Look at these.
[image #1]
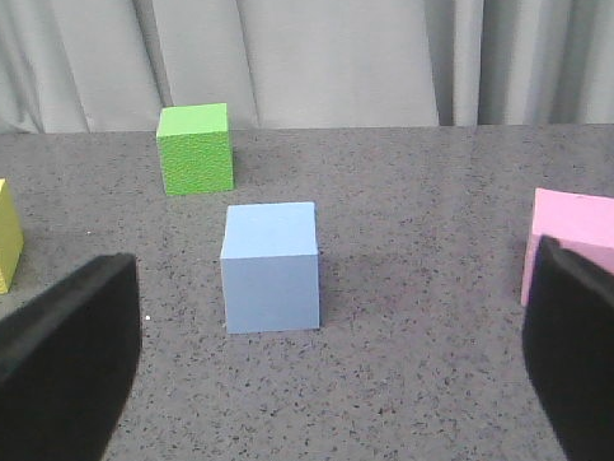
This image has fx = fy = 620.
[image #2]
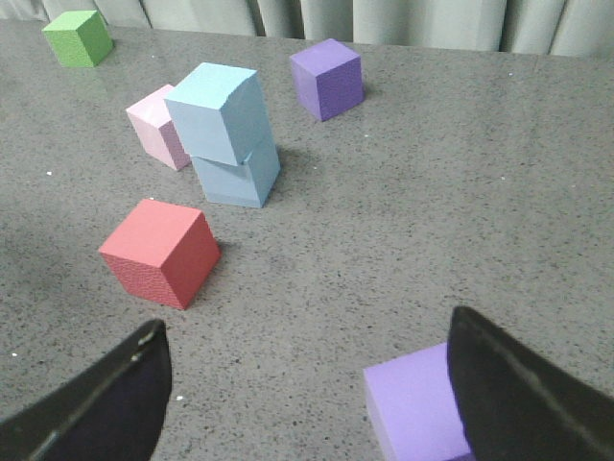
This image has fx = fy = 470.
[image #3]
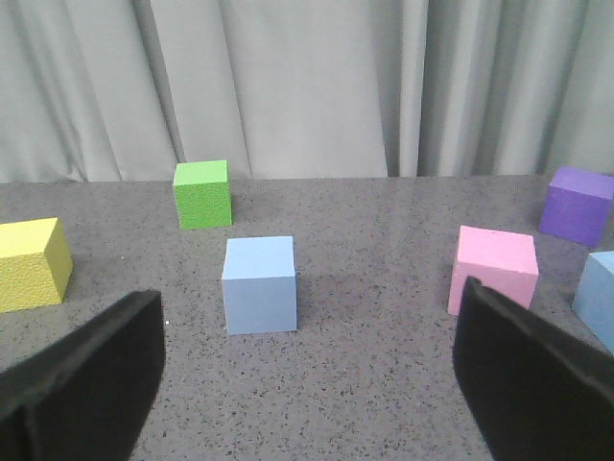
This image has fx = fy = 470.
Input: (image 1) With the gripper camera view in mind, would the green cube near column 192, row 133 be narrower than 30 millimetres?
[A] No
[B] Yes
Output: [A] No
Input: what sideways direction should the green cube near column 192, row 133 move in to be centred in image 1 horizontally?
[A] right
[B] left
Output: [A] right
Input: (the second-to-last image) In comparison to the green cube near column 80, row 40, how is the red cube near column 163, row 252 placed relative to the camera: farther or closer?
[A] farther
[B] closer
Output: [B] closer
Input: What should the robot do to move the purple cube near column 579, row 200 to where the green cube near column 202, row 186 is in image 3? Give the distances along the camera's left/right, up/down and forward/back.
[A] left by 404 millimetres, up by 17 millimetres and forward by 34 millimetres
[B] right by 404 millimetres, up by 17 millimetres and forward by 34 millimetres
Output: [A] left by 404 millimetres, up by 17 millimetres and forward by 34 millimetres
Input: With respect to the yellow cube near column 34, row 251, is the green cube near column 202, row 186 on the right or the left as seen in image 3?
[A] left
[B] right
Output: [B] right
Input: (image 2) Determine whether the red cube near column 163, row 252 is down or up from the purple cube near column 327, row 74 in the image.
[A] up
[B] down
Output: [B] down
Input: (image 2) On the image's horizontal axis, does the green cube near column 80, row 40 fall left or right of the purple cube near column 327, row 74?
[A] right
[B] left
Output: [B] left
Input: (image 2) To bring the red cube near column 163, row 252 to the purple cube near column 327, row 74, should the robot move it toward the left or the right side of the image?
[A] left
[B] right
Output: [B] right
